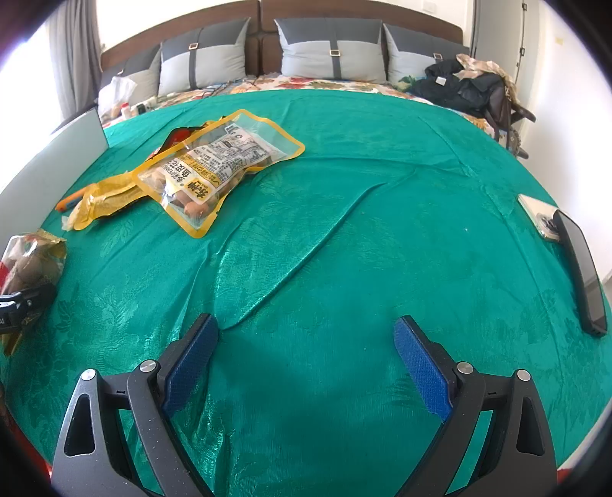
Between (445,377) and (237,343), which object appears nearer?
(445,377)

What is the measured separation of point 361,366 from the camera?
0.338 ft

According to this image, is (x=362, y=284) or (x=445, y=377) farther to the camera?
(x=362, y=284)

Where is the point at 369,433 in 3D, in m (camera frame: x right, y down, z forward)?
(0.030, 0.082, 0.081)

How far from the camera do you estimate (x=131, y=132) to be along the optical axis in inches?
14.59

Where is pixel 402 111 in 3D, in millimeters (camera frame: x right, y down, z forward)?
(194, -276, 371)

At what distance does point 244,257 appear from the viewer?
14.6 centimetres

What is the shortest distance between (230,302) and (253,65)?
1453 mm

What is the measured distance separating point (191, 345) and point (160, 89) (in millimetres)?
1574

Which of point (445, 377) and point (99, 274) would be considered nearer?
point (445, 377)

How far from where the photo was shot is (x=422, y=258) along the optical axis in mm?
145

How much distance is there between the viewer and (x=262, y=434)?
82 millimetres

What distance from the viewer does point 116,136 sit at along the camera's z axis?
377mm

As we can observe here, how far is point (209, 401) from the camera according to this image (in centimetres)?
9.0

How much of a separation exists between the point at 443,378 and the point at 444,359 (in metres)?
0.012

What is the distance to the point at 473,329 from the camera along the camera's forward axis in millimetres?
110

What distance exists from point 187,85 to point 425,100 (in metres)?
1.216
